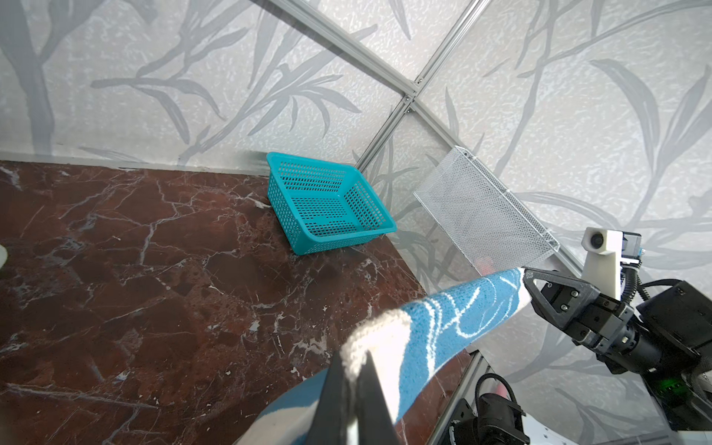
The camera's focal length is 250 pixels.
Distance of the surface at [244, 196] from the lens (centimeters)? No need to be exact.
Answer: Looks like 62 centimeters.
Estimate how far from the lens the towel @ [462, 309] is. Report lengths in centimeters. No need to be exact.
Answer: Around 17 centimeters.
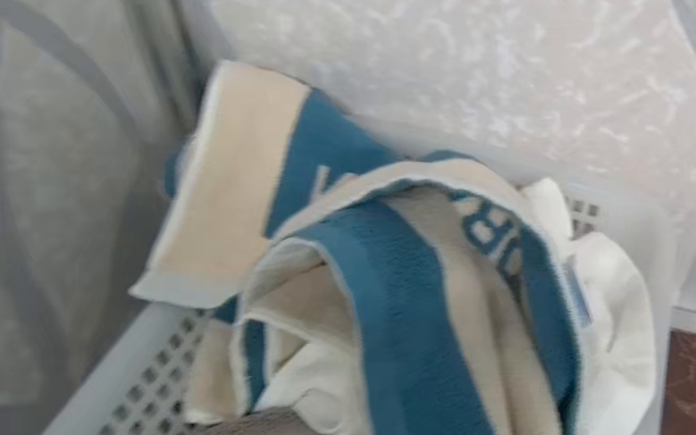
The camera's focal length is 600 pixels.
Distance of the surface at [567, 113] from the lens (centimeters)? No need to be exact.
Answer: Looks like 38 centimeters.
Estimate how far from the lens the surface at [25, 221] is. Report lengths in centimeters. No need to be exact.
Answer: Around 40 centimeters.
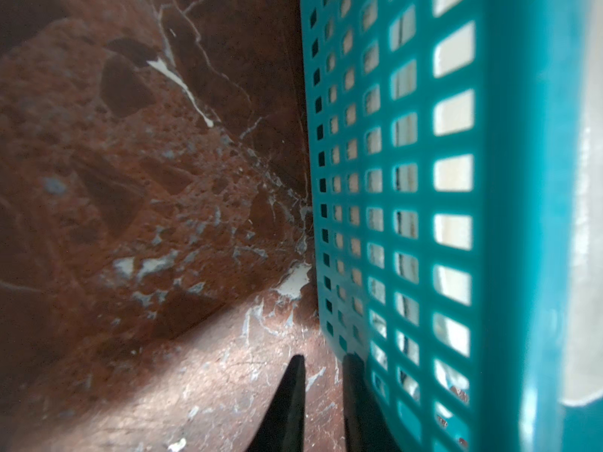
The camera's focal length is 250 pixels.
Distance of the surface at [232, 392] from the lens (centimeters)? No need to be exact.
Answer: Looks like 12 centimeters.
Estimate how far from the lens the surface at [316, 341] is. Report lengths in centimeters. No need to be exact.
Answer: Around 14 centimeters.
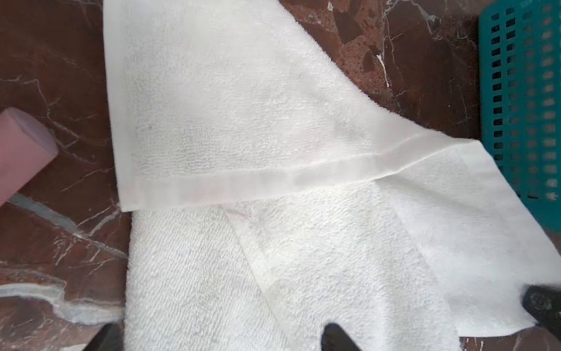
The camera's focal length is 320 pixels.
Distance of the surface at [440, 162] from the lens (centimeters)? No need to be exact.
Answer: Looks like 23 centimeters.
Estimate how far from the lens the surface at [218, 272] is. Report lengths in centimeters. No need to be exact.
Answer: Around 17 centimeters.
